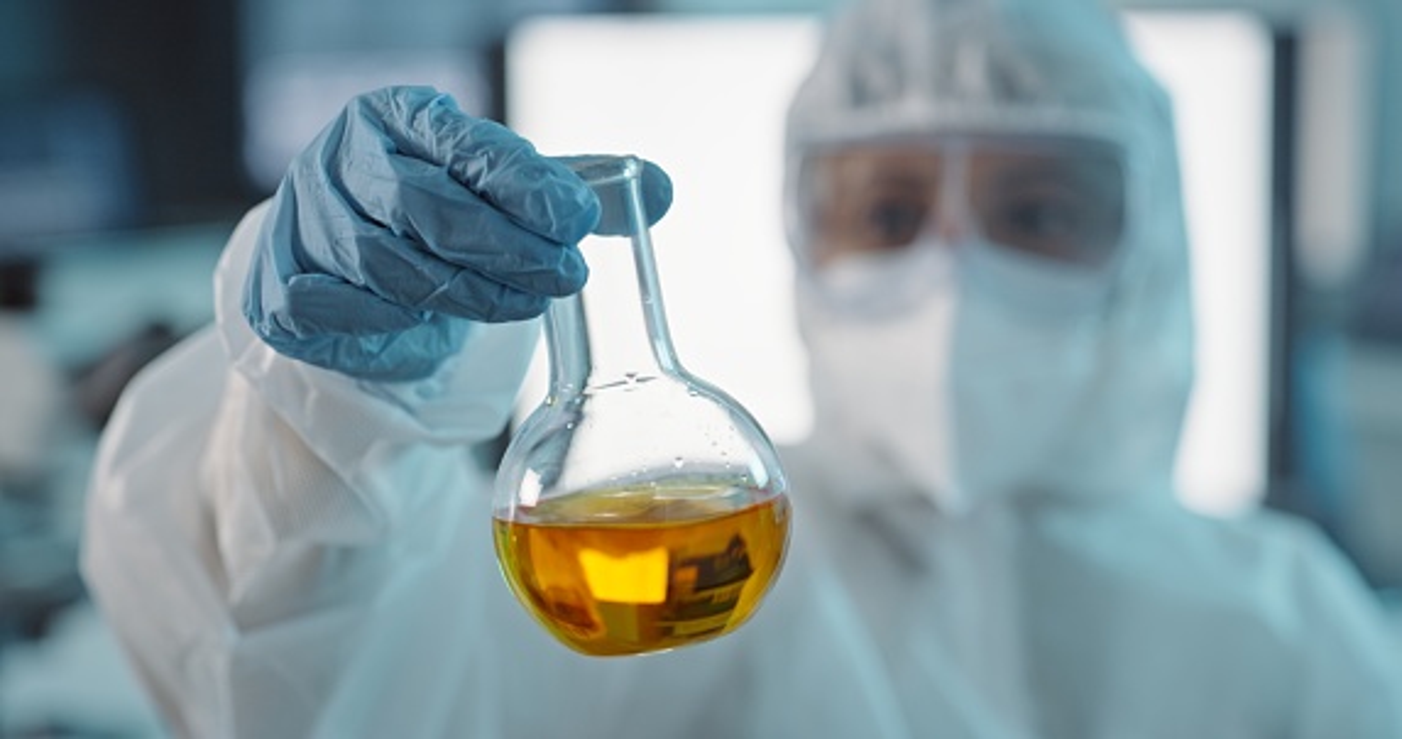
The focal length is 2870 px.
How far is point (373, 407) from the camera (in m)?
1.012
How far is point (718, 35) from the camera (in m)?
1.591
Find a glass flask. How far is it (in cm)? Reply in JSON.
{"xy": [634, 466], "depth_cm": 91.9}
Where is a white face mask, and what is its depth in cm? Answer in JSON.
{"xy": [948, 368], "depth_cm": 129.2}
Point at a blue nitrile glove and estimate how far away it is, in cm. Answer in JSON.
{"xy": [417, 236], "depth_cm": 94.0}
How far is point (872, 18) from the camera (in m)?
1.346
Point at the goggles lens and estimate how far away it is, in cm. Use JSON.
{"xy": [967, 199], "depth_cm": 128.9}
